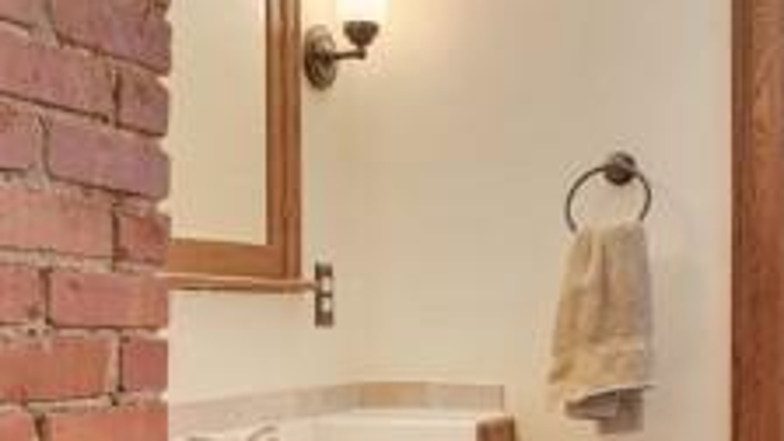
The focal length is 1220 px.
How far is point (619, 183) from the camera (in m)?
2.69
